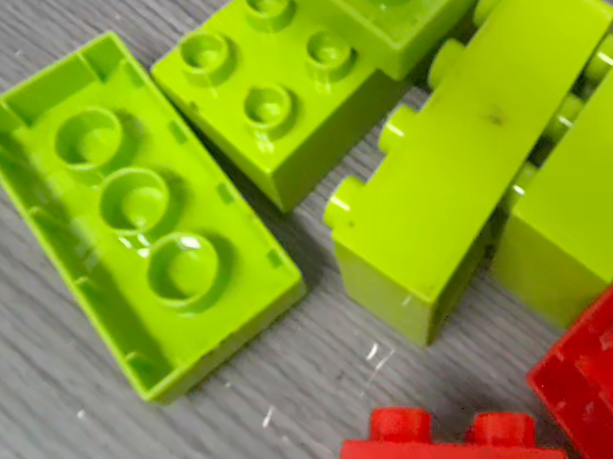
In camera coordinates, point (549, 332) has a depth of 11.9 cm.
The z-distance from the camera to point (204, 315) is 12.3 cm.
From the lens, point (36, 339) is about 13.4 cm away.
